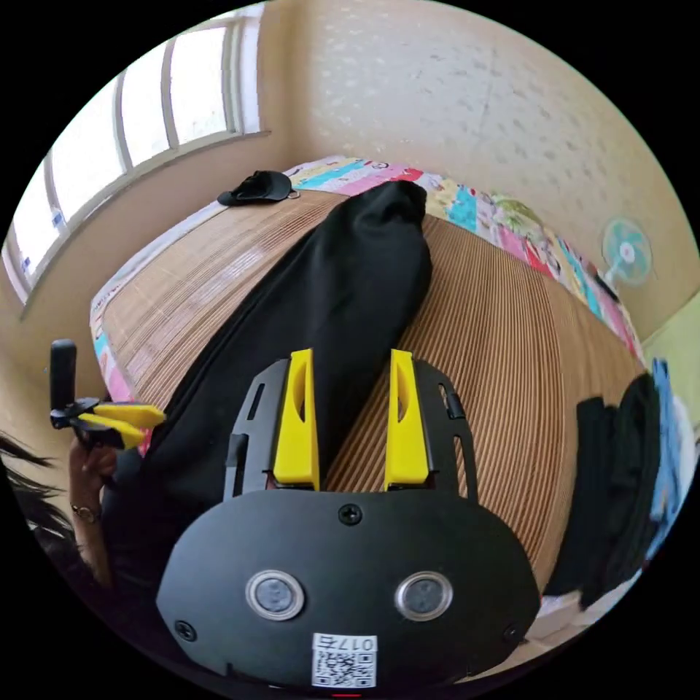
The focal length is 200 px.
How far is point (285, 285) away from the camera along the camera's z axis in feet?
0.99

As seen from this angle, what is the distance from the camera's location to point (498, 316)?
31.7cm

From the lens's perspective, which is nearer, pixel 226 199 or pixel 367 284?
pixel 367 284

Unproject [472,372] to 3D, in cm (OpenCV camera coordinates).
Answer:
(16.7, 2.2, 25.1)

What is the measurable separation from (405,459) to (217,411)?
0.22 m

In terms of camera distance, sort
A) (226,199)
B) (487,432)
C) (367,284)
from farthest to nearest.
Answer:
(226,199) > (367,284) > (487,432)

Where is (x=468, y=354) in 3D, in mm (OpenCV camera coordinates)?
(170, -4, 266)

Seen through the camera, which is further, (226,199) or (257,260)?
(226,199)

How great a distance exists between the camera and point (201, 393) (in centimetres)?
21.1

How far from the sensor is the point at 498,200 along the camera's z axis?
0.67 metres

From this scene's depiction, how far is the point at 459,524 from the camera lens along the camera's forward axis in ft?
0.13

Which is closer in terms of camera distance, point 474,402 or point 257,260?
point 474,402

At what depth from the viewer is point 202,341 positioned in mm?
257

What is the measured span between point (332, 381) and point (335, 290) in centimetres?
14.5

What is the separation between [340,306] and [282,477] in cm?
24.5

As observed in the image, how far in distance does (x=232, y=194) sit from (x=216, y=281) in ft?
1.68

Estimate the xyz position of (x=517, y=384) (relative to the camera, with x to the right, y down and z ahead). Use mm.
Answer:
(250, 41, 244)

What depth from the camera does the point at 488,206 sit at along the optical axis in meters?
0.67

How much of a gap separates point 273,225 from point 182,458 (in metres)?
0.53

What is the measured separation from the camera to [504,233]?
22.00 inches

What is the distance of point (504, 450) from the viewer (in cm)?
19.7

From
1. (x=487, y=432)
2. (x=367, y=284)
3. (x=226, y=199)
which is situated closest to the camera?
(x=487, y=432)

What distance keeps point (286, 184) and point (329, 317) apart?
2.131 feet
